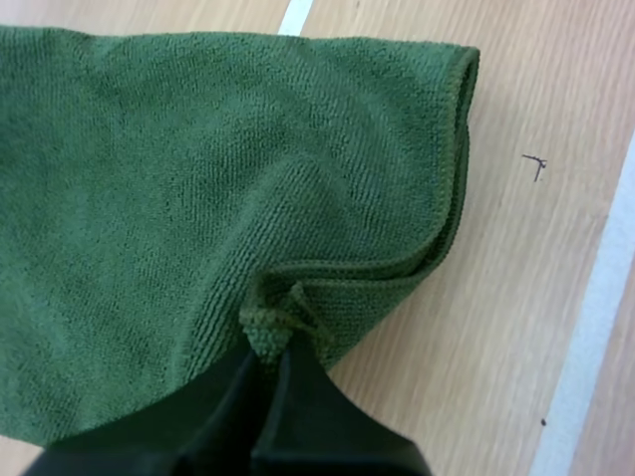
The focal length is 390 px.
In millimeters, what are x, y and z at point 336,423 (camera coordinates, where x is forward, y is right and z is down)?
(61, 3, 29)

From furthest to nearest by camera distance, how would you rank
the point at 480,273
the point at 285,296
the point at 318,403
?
the point at 480,273, the point at 285,296, the point at 318,403

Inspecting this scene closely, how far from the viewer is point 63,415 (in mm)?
165

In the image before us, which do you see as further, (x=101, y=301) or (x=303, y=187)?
(x=101, y=301)

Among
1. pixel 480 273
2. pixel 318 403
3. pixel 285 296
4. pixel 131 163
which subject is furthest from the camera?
pixel 131 163

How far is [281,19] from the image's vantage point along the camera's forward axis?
0.20 meters

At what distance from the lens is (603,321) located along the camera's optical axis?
0.469 ft

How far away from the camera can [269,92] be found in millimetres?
162

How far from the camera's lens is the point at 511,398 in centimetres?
14.6

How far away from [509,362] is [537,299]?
0.090 feet

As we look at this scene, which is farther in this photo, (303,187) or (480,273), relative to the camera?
(480,273)

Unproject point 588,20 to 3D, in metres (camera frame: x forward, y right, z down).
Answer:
(0.162, 0.115, -0.092)

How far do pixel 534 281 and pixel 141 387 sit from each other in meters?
0.17

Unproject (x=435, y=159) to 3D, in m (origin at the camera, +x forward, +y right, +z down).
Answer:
(0.137, 0.042, -0.028)

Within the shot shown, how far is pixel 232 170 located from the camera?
0.16 metres

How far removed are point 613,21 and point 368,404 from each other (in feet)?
0.62

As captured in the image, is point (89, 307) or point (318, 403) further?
point (89, 307)

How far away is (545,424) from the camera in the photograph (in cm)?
14.2

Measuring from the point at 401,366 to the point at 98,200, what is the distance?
0.520ft

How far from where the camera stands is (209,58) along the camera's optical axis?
0.566 feet

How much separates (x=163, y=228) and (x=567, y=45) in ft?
0.62

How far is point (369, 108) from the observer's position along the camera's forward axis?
14.7 centimetres

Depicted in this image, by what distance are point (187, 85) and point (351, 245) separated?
0.11 m
